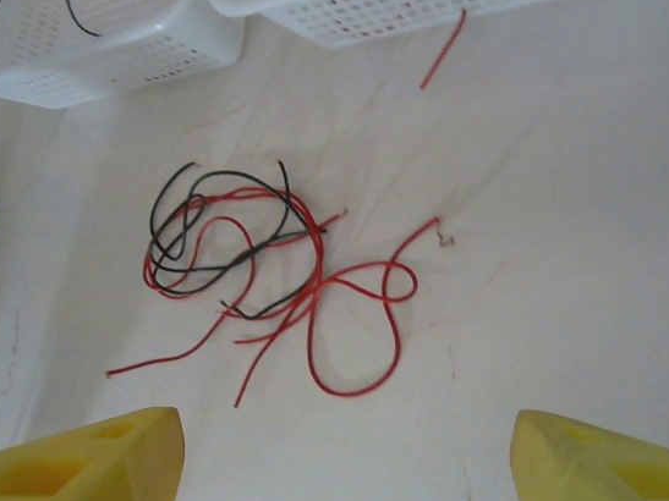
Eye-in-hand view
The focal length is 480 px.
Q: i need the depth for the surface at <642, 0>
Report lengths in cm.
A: Looks like 30.1 cm.
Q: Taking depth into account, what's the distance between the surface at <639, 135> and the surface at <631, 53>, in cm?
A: That's roughly 5.5 cm.
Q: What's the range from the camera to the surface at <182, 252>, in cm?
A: Its depth is about 42.1 cm.
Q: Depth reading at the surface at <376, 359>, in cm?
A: Roughly 32.4 cm from the viewpoint.
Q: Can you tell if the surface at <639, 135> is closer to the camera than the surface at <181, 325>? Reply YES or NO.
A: YES
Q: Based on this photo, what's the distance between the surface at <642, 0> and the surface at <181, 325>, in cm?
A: ~40.7 cm
